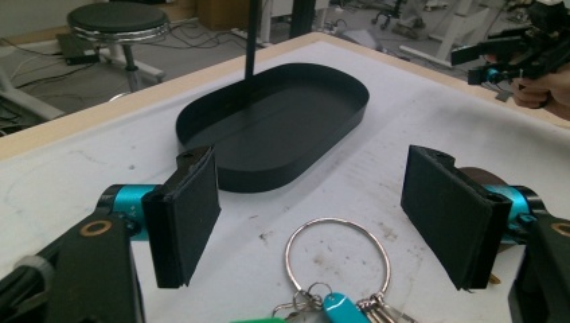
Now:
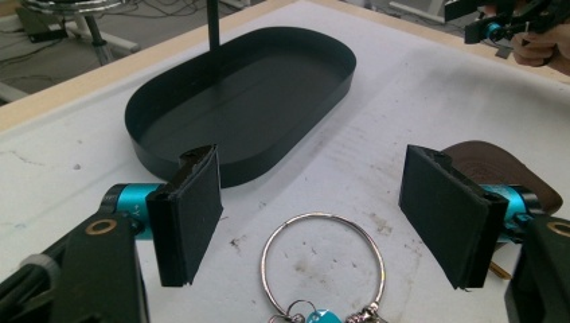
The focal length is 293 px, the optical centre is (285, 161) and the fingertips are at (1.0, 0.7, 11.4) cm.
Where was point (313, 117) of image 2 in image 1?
[331, 140]
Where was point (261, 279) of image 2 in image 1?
[285, 266]
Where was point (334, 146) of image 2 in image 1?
[348, 165]
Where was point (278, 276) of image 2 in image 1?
[300, 265]
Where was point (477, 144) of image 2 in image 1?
[477, 171]
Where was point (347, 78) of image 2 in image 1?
[360, 110]
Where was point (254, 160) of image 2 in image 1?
[278, 171]
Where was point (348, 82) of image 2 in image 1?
[362, 113]
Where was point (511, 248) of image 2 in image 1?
[513, 253]
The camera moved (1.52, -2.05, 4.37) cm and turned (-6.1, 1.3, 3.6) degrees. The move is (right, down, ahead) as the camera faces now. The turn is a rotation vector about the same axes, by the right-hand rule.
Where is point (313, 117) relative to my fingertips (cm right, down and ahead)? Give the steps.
Match in image 1: (331, 140)
Lens distortion: small, but there's too little parallax to triangulate reliably
Depth by eye ≈ 29.6 cm
Right of the camera = (x - centre x) · depth / focal length = (313 - 285) · 29.6 / 293 = 2.8 cm
Down from the camera = (y - centre y) · depth / focal length = (117 - 161) · 29.6 / 293 = -4.4 cm
From the fingertips = (right, down, depth) - fingertips = (2.8, -4.4, 29.6) - (1.0, 0.7, 11.4) = (1.8, -5.1, 18.2) cm
Is that point where the fingertips would close? no
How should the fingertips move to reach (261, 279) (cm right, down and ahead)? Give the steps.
Match in image 1: (285, 266)
Lens distortion: small
With the camera's turn undone = (285, 266) rotated by (6.1, -1.3, -3.6) degrees = (284, 232)
Parallax in y = 232 - 279 = -47 px
Pixels from centre = 232 - 161 = 71 px
Depth = (focal length · move down - pixels from centre · move ahead) / parallax = (293 · (-2.05) - 71 · 4.37) / (-47) = (-600.65 - 310.27) / (-47) = -910.92 / (-47) = 19.4 cm
Right of the camera = (x - centre x) · depth / focal length = (261 - 285) · 19.4 / 293 = -1.6 cm
Down from the camera = (y - centre y) · depth / focal length = (279 - 161) · 19.4 / 293 = 7.8 cm
From the fingertips = (right, down, depth) - fingertips = (-1.6, 7.8, 19.4) - (1.0, 0.7, 11.4) = (-2.6, 7.1, 8.0) cm
Is that point where the fingertips would close? no
